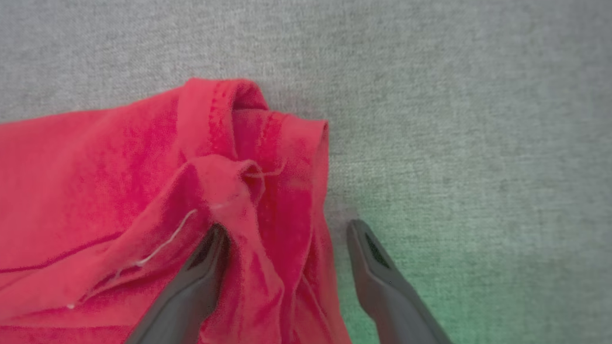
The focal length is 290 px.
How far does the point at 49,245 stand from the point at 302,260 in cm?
8.9

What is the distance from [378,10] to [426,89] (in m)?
0.034

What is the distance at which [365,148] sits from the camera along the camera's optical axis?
0.335ft

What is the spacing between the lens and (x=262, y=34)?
0.108m

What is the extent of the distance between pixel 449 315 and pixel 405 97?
7.4 cm

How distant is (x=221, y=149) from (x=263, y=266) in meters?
0.036

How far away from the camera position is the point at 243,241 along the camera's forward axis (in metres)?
0.083

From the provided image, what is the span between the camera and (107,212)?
92 mm

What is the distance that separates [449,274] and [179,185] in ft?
0.299

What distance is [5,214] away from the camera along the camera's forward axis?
0.095m

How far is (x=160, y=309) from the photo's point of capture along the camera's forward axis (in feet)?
0.204

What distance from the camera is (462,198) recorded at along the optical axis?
0.099 m

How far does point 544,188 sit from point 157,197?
0.409ft

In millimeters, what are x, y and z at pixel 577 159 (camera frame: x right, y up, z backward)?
(90, 4, -100)

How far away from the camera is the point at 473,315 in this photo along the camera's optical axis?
0.315 ft

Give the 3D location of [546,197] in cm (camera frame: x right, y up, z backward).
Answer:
(7.8, -0.8, -9.9)

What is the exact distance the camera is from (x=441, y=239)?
3.87 inches

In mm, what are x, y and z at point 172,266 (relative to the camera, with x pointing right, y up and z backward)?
(-44, -31, -92)
